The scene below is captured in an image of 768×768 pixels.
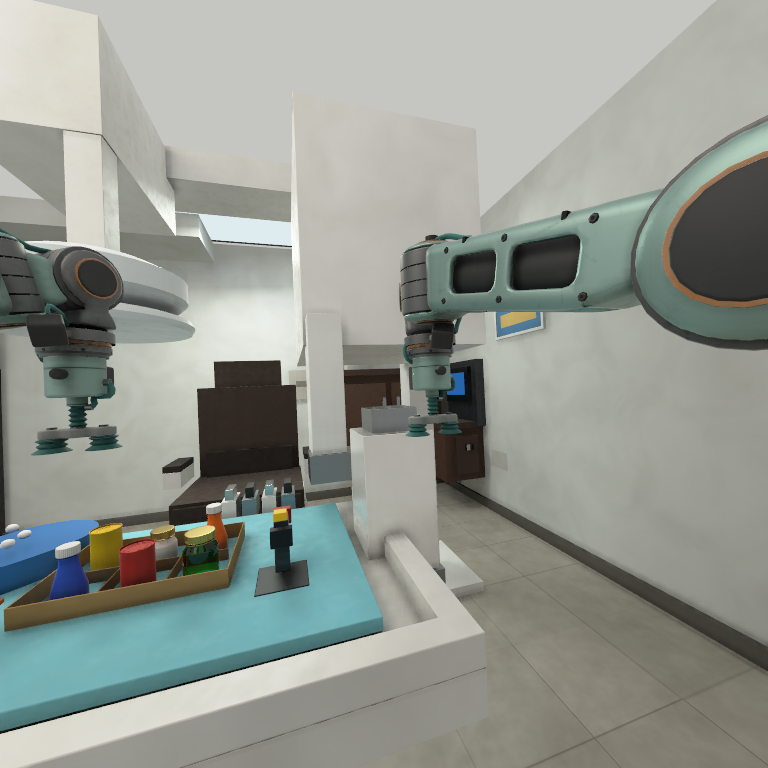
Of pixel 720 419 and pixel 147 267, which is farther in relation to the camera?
pixel 720 419

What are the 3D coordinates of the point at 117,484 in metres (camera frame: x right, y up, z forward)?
(-2.740, -1.033, 3.342)

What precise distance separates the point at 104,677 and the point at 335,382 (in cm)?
76.2

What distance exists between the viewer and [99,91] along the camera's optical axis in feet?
3.426

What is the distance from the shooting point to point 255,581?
64.8 centimetres

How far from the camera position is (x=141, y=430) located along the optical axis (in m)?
3.413

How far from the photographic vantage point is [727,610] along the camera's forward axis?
1542mm

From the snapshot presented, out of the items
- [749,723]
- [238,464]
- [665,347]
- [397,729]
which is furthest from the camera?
[238,464]

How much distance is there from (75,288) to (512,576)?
8.437 ft

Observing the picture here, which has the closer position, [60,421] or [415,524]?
[415,524]

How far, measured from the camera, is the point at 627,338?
194.3cm

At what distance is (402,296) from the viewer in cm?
36.6

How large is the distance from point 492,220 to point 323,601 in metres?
3.435

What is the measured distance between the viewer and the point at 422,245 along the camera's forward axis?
1.108 ft

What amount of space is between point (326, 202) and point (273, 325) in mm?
2878

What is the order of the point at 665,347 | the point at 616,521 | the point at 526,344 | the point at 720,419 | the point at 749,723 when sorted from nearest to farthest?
the point at 749,723
the point at 720,419
the point at 665,347
the point at 616,521
the point at 526,344

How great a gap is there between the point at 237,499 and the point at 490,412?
2.734 m

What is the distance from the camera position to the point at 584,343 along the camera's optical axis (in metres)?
2.226

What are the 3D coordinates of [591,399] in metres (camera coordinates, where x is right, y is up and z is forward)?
(1.399, -0.105, 2.192)

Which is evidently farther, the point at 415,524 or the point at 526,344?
the point at 526,344

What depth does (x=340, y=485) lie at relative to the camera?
398.1cm

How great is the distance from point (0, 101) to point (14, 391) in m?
3.360

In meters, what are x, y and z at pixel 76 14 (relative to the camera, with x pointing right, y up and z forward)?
(-0.976, 1.173, 1.032)
